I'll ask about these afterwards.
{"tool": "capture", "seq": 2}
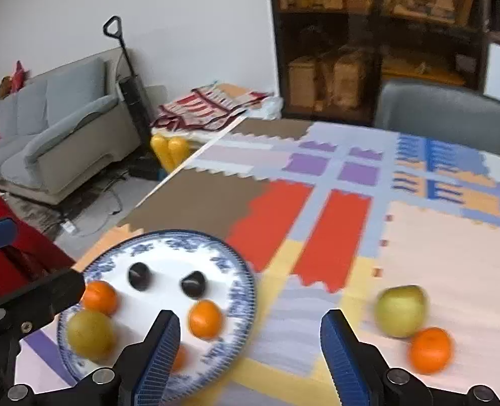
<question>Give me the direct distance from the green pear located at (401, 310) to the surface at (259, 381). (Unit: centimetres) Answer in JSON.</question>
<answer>{"estimate_cm": 13.5}</answer>
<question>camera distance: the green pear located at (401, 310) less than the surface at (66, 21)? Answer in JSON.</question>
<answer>{"estimate": true}</answer>
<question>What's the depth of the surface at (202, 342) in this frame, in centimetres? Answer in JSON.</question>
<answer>{"estimate_cm": 25.9}</answer>
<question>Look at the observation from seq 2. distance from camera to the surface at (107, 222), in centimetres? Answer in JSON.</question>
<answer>{"estimate_cm": 172.0}</answer>
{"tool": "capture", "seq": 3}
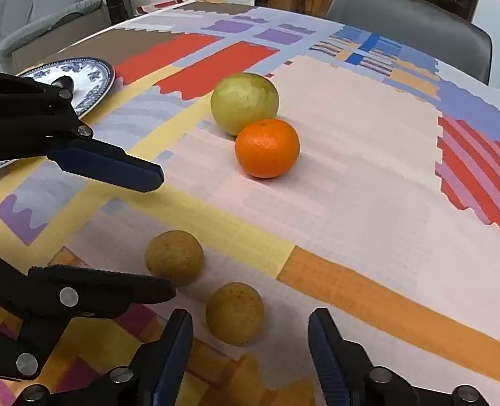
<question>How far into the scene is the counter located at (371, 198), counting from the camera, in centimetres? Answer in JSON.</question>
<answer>{"estimate_cm": 20.0}</answer>
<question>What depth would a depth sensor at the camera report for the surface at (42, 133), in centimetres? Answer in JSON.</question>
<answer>{"estimate_cm": 11.1}</answer>
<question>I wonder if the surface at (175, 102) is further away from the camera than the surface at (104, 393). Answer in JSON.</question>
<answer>{"estimate": true}</answer>
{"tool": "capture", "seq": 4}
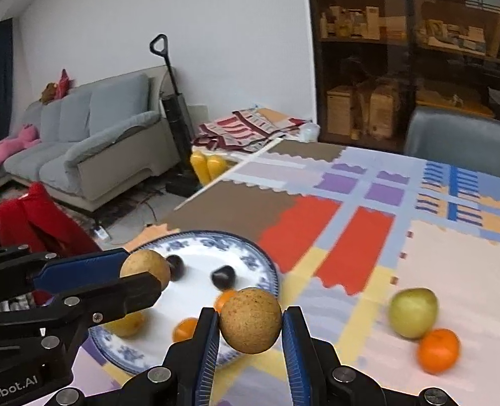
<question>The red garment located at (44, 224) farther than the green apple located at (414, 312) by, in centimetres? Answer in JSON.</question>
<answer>{"estimate_cm": 26.3}</answer>
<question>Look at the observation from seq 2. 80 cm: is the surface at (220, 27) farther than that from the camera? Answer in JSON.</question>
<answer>{"estimate": true}</answer>
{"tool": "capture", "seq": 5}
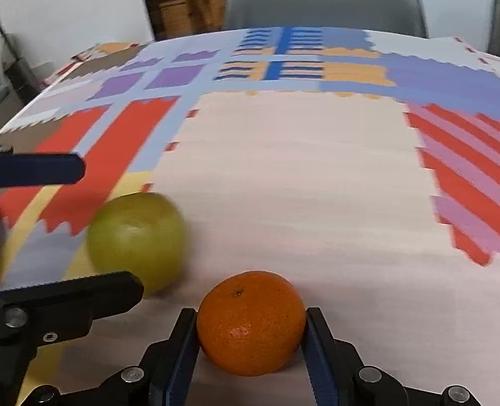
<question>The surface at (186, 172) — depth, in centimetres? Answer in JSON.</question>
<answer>{"estimate_cm": 21.2}</answer>
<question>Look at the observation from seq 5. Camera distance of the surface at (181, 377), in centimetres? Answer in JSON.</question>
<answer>{"estimate_cm": 7.8}</answer>
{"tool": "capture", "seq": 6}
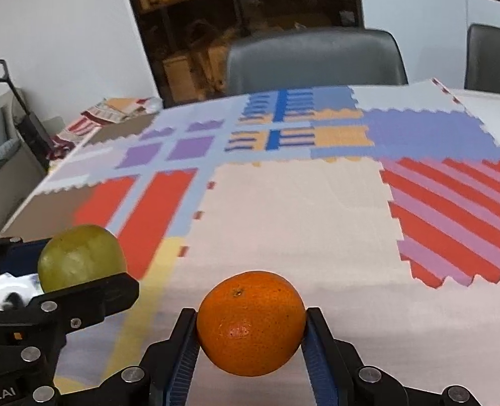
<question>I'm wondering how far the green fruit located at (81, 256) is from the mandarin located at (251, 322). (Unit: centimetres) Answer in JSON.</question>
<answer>{"estimate_cm": 8.9}</answer>
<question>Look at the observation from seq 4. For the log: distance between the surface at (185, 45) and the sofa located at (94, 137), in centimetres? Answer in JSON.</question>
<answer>{"estimate_cm": 86.7}</answer>
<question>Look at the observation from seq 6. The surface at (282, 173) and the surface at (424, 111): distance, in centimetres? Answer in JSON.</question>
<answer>{"estimate_cm": 27.9}</answer>
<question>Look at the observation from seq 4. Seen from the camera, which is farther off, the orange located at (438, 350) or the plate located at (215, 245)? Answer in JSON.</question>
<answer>{"estimate": "plate"}</answer>
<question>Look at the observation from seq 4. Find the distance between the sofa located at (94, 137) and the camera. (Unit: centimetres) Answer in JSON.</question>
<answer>{"estimate_cm": 168.3}</answer>
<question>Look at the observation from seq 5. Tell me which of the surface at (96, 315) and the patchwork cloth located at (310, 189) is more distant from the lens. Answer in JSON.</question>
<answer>{"estimate": "patchwork cloth located at (310, 189)"}</answer>
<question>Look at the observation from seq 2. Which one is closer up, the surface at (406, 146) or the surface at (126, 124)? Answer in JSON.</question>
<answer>{"estimate": "surface at (406, 146)"}</answer>
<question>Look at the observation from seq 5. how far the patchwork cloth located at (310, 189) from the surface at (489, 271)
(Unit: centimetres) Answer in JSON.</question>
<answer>{"estimate_cm": 11.8}</answer>
